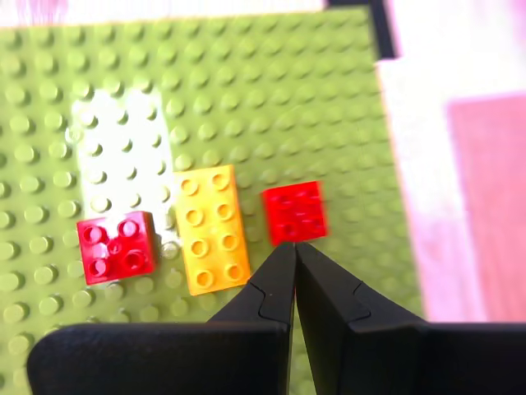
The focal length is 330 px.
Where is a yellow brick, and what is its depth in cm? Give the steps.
Pixel: (207, 206)
Opposite edges: (200, 169), (220, 289)
Apparent size = sqrt((220 - 200)^2 + (289 - 169)^2) = 122 px
True size: about 6.4 cm
Depth = focal length * true size / apparent size = 330 * 6.4 / 122 = 17.3 cm
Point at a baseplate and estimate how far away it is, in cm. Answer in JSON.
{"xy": [112, 109], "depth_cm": 18.2}
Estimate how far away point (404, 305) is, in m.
0.21
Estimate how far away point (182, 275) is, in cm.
18.5
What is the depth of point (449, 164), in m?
0.23
